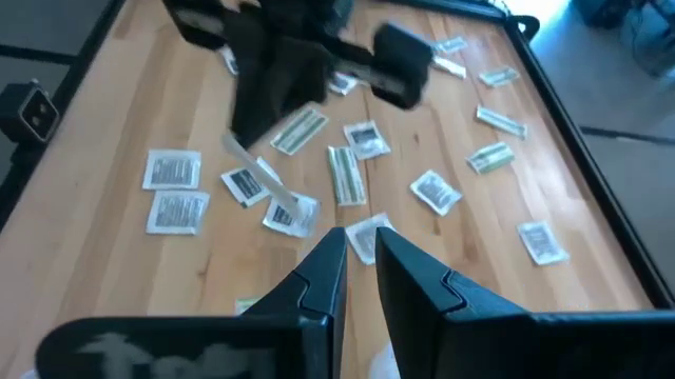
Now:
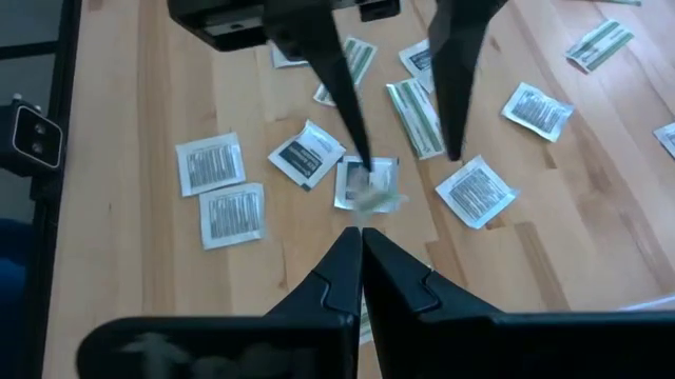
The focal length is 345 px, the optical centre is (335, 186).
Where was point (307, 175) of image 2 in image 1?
[247, 196]
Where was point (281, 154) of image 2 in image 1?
[232, 176]
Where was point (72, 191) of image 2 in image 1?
[48, 163]
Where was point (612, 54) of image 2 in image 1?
[498, 166]
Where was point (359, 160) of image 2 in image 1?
[291, 195]
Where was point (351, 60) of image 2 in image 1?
[307, 123]
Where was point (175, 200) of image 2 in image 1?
[135, 189]
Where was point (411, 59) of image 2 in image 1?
[352, 133]
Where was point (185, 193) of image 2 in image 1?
[144, 186]
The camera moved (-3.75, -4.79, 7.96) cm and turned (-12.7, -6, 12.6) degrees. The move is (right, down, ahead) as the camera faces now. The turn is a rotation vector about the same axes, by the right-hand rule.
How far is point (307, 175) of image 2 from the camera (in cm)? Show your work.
Match in image 1: (247, 196)
Lens distortion: small
Without the rotation = (247, 196) rotated by (12.7, 6, -12.6) degrees = (279, 135)
Shift in y = 135 - 175 = -40 px
Pixels from centre = 135 - 186 = -51 px
Depth = (focal length * move down - pixels from centre * move ahead) / shift = (345 * (-4.79) - (-51) * 7.96) / (-40) = (-1652.55 - (-405.96)) / (-40) = -1246.59 / (-40) = 31.2 cm
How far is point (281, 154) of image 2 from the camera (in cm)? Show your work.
Match in image 1: (232, 176)
Lens distortion: small
Without the rotation = (232, 176) rotated by (12.7, 6, -12.6) degrees = (260, 119)
Shift in y = 119 - 154 = -35 px
Pixels from centre = 119 - 186 = -67 px
Depth = (focal length * move down - pixels from centre * move ahead) / shift = (345 * (-4.79) - (-67) * 7.96) / (-35) = (-1652.55 - (-533.32)) / (-35) = -1119.23 / (-35) = 32.0 cm
